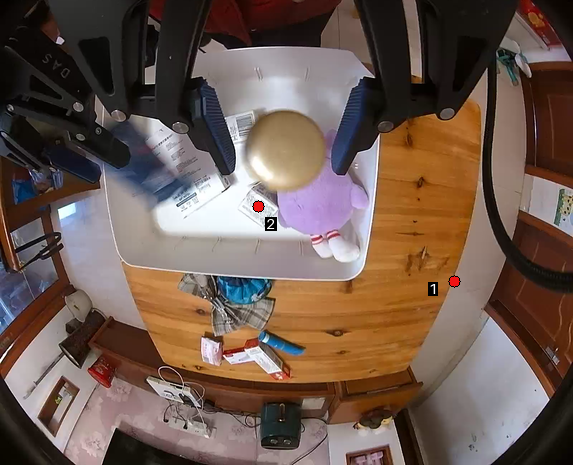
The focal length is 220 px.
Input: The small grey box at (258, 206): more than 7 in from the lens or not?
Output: Yes.
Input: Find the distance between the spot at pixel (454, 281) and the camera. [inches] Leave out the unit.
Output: 39.8
